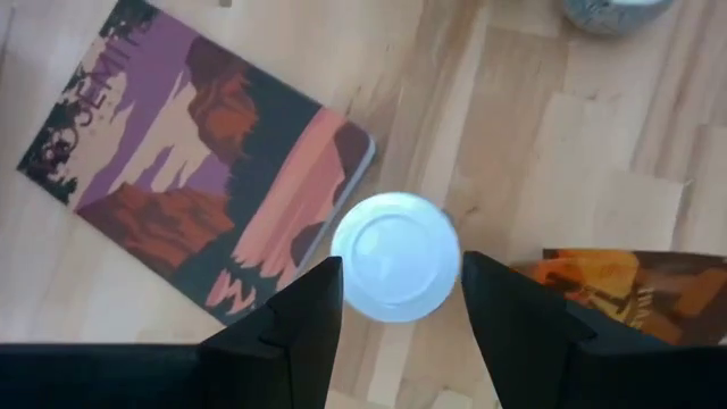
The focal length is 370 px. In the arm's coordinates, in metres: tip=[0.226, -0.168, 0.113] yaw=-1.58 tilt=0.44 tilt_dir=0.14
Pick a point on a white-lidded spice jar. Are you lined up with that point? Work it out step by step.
White-lidded spice jar: pixel (395, 256)
Where the gripper would land: (399, 267)
Offset right in the picture ≈ -0.001 m
Offset up in the picture ≈ 0.004 m
Picture right, in the arm's axes = (cos(yaw), sin(yaw)) = (cos(-1.58), sin(-1.58)) = (-0.009, -1.000)
Picture up, in the arm's axes = (-sin(yaw), cos(yaw)) = (1.000, -0.009)
Move = offset right * picture right + offset up * picture up = -0.001 * (-0.009, -1.000) + 0.004 * (1.000, -0.009) = (0.004, 0.001) m
Goal = tip + move = (0.226, -0.168) + (0.004, 0.001) = (0.230, -0.167) m
Length of the move = sqrt(0.004^2 + 0.001^2) = 0.004 m
Lined up (within 0.02 m)? 0.004 < 0.02, so yes
